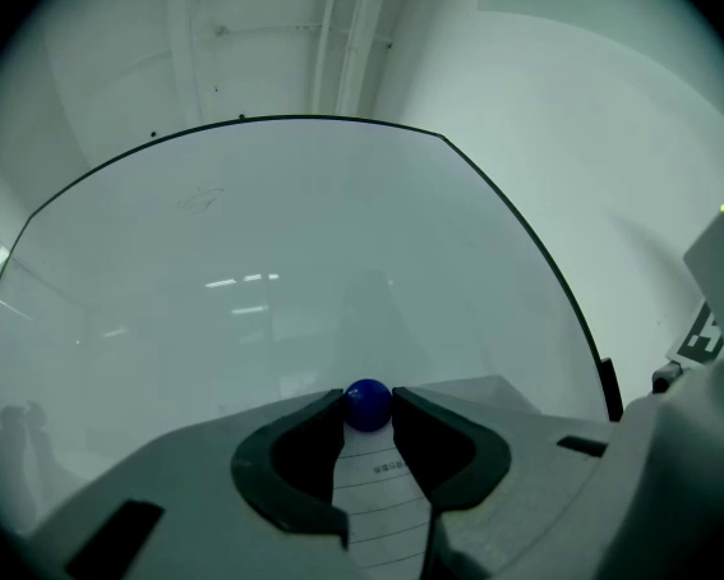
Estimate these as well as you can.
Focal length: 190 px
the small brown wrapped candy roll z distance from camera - not in frame
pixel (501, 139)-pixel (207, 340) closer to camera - pixel (207, 340)
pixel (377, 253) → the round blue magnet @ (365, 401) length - 11.5 cm
